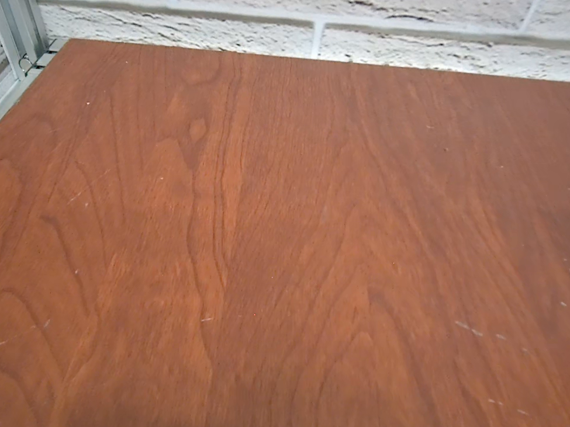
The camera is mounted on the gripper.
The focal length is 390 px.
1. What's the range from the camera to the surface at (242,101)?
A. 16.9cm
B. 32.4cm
B.
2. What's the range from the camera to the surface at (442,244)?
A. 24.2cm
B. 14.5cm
A.
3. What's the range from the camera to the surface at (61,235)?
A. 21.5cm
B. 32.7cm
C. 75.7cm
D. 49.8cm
A.
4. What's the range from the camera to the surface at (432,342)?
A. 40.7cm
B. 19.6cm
B.
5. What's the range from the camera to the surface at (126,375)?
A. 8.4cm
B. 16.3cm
B.
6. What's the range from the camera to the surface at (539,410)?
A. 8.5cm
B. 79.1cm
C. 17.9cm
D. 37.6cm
C.
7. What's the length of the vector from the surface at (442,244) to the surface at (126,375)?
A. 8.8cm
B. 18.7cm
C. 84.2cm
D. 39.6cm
B.
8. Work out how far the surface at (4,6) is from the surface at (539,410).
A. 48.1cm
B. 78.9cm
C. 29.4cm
A.
